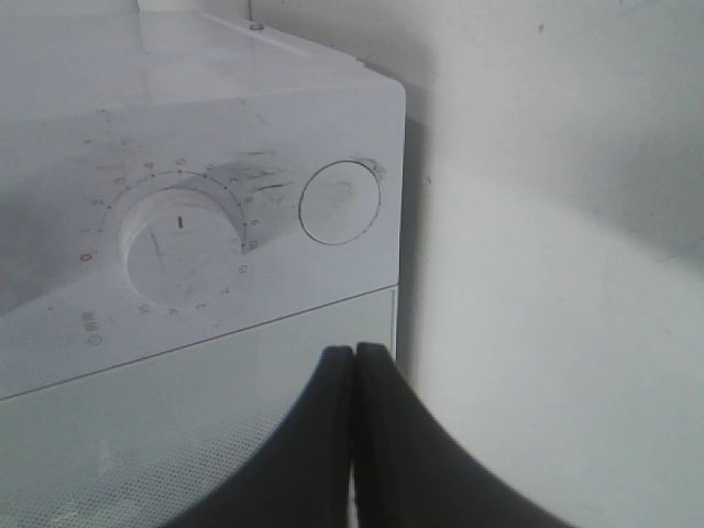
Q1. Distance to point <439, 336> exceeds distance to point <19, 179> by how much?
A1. 9.3 centimetres

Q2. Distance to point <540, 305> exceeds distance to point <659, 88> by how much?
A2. 5.4 centimetres

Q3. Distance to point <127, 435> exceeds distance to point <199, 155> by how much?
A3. 3.2 centimetres

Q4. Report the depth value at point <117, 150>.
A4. 17.4 centimetres

